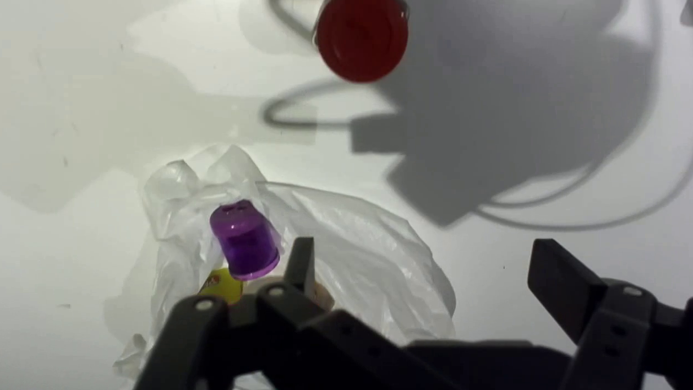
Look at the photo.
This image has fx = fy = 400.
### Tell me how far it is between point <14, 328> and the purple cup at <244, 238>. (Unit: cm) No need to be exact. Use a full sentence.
A straight line from point <14, 328> to the purple cup at <244, 238> would be 31 cm long.

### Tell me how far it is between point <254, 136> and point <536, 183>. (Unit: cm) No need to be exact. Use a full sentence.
A straight line from point <254, 136> to point <536, 183> would be 25 cm long.

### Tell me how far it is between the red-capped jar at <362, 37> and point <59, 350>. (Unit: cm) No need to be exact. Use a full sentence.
A straight line from the red-capped jar at <362, 37> to point <59, 350> would be 49 cm long.

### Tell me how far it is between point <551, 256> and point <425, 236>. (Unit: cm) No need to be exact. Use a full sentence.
A straight line from point <551, 256> to point <425, 236> would be 24 cm long.

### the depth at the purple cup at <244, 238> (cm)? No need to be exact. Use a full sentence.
The distance from the camera to the purple cup at <244, 238> is 33 cm.

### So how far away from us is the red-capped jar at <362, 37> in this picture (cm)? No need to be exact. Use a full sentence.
The distance from the camera to the red-capped jar at <362, 37> is 19 cm.

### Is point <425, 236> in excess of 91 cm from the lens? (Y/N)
N.

